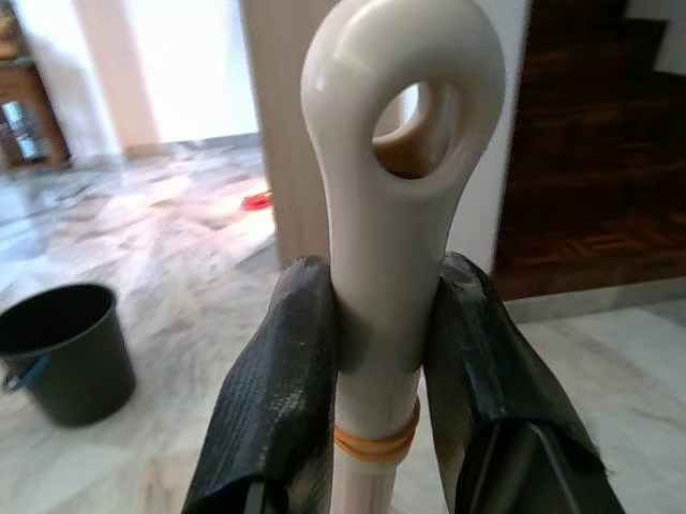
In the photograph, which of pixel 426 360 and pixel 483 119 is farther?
pixel 426 360

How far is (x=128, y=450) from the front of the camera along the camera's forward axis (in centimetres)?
98.7

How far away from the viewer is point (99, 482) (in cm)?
93.1

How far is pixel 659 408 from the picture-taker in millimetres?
989

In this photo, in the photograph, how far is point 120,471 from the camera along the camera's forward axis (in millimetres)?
947

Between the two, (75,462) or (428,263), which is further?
(75,462)

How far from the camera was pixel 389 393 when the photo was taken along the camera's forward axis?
0.096 metres

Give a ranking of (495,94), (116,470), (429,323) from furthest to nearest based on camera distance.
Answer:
1. (116,470)
2. (429,323)
3. (495,94)

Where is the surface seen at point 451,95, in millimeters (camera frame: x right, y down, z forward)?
(15, -23, 63)

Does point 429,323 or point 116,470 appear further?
point 116,470

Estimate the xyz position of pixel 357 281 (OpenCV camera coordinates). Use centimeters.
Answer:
(0.2, 0.4, 7.6)

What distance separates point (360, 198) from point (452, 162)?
1.6 cm

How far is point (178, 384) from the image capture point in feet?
3.766

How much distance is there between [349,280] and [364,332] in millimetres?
11

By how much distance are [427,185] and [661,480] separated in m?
1.103

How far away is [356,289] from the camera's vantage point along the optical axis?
0.077m

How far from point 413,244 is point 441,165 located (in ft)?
0.044

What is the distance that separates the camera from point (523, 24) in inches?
35.35

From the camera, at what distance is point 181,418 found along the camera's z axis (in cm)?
105.3

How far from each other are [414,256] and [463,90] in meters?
0.027

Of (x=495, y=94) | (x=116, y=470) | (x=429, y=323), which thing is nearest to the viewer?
(x=495, y=94)

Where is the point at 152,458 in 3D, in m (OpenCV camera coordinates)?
(-0.433, 0.450, 0.970)
